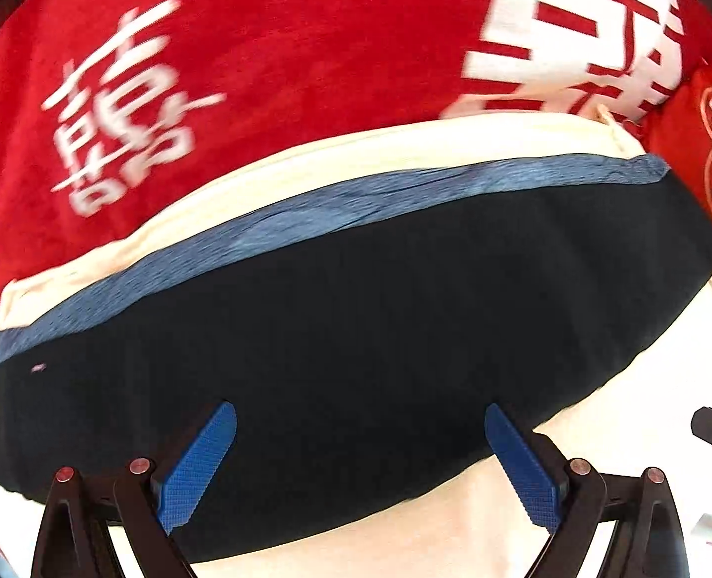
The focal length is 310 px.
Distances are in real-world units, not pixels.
Prompt: How long would a straight line from the spot at pixel (515, 533) to the spot at pixel (337, 266) be? Answer in a sentence.
Response: A straight line from the spot at pixel (515, 533) to the spot at pixel (337, 266) would be 194 mm long.

Prompt: How long would a straight line from the spot at pixel (378, 203) to the spot at pixel (144, 280) be? Answer in a sentence.
Response: A straight line from the spot at pixel (378, 203) to the spot at pixel (144, 280) would be 185 mm long.

Prompt: How long would a straight line from the spot at pixel (264, 451) to the spot at pixel (335, 250) be? Answer in a sentence.
Response: A straight line from the spot at pixel (264, 451) to the spot at pixel (335, 250) would be 124 mm long.

Prompt: When you look at this picture and think about how far things are from the camera, which would you say is nearer, the spot at pixel (515, 533) or the spot at pixel (144, 280)? Answer in a sentence.
Response: Between the spot at pixel (515, 533) and the spot at pixel (144, 280), the one closer to the camera is the spot at pixel (515, 533).

Prompt: How far away from the viewer does the spot at pixel (378, 203) sit? Answer in a sentence.
Response: Looking through the camera, the spot at pixel (378, 203) is about 199 mm away.

Prompt: How far off is the spot at pixel (335, 250) from whoever took this picture? Answer in a sentence.
Response: In camera coordinates, the spot at pixel (335, 250) has a depth of 189 mm.

Prompt: Find the depth of the spot at pixel (257, 527). Answer in a sentence.
Response: The distance between the camera and the spot at pixel (257, 527) comes out to 123 mm.

